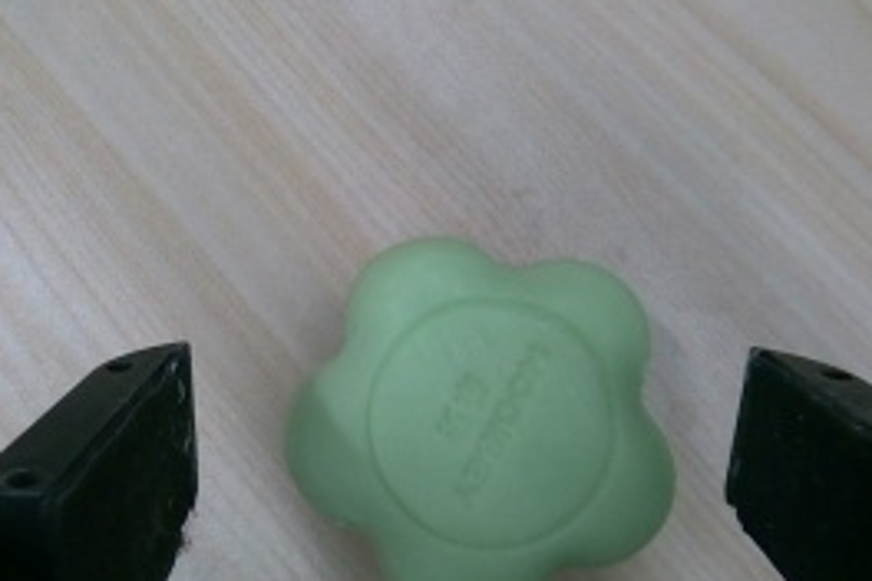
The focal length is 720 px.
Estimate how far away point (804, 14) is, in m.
0.156
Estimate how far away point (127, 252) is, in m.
0.151
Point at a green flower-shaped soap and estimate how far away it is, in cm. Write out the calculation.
Position in the image: (477, 444)
Endpoints: (358, 283), (629, 554)
Span in pixels = √((629 - 358)² + (554 - 283)²) = 383 px
Physical span ≈ 6.1 cm
Distance = focal length × physical span / span in pixels = 720 × 6.1 / 383 = 11.5 cm
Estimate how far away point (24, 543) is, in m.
0.063
